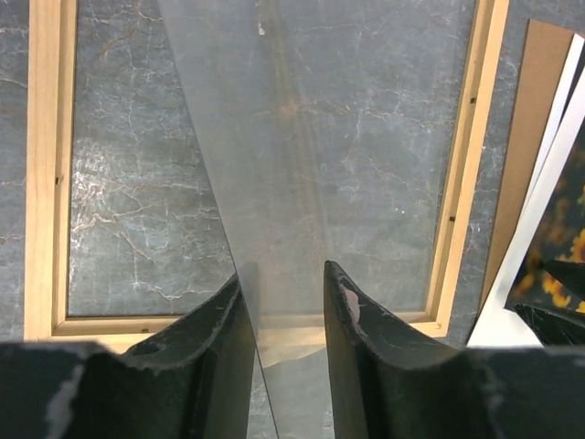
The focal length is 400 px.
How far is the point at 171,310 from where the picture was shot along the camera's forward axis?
0.291 metres

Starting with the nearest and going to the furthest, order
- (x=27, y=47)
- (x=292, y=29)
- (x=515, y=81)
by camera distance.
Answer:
(x=27, y=47), (x=292, y=29), (x=515, y=81)

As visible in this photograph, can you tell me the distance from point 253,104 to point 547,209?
318mm

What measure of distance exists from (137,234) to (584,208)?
0.444 m

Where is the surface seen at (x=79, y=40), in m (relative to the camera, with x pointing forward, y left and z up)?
(0.241, 0.131, 0.110)

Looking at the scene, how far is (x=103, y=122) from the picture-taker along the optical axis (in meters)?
0.254

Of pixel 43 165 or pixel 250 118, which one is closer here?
pixel 43 165

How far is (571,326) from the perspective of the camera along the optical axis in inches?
12.62

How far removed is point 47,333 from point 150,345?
0.735 feet

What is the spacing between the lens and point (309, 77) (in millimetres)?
294

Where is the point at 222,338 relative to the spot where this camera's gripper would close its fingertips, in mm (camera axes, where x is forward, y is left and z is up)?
(-71, 13, -5)

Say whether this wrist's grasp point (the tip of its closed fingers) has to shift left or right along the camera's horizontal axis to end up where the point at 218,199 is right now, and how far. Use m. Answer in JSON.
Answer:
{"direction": "left", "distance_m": 0.053}

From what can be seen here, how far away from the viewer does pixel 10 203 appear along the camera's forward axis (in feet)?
0.804

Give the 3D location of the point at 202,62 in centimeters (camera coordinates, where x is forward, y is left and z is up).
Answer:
(26.8, 6.1, 10.6)

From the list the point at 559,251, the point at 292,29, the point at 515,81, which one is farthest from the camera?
the point at 559,251

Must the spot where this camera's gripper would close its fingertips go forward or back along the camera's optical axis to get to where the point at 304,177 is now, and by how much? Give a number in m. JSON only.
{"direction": "forward", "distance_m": 0.157}

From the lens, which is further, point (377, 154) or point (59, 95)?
point (377, 154)

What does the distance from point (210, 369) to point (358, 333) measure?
3.1cm

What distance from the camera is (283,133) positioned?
29.5cm

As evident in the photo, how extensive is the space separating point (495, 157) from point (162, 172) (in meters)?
0.296

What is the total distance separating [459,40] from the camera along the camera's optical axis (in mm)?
331

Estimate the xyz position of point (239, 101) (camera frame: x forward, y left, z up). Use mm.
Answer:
(280, 37, 84)

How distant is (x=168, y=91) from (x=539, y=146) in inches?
13.51

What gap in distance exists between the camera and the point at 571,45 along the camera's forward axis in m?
0.369

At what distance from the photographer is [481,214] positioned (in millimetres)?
372

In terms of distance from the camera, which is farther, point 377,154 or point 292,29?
point 377,154

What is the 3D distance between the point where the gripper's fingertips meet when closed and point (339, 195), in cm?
17.9
